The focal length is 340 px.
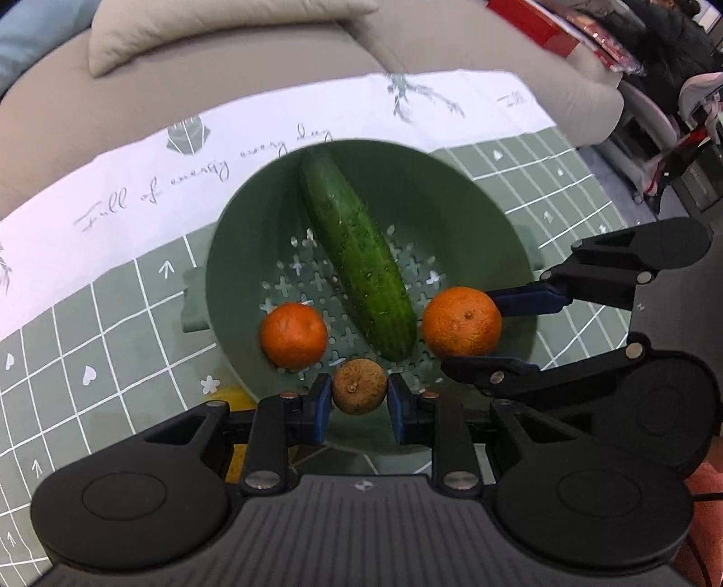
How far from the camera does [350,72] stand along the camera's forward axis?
1.258 feet

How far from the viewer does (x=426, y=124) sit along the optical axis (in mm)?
360

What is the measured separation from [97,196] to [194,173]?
0.108 meters

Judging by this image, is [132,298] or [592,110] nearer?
[132,298]

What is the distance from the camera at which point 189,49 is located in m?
0.329

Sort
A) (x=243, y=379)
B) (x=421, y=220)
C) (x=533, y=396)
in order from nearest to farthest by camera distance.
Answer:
(x=533, y=396) < (x=243, y=379) < (x=421, y=220)

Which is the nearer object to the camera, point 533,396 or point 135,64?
point 533,396

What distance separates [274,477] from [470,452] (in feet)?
0.147

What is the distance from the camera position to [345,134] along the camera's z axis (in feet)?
1.067

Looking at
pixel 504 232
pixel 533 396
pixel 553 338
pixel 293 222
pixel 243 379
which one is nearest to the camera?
pixel 533 396

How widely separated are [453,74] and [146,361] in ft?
1.809

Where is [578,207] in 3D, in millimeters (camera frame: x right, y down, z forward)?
(288, -127, 371)

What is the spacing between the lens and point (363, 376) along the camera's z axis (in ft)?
0.481

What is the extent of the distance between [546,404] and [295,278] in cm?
19.8

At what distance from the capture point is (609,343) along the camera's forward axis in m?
0.305

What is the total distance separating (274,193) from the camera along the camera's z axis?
0.208 metres

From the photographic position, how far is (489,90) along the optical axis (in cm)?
43.2

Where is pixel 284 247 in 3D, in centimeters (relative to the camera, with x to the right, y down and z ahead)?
(-6.1, -4.2, 25.1)

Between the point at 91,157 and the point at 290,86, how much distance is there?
0.837 ft

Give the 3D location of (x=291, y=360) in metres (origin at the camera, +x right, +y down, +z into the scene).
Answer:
(-0.045, 0.036, 0.206)

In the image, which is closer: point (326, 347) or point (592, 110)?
point (326, 347)

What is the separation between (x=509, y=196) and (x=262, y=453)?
0.366 m

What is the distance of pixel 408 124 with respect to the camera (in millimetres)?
353
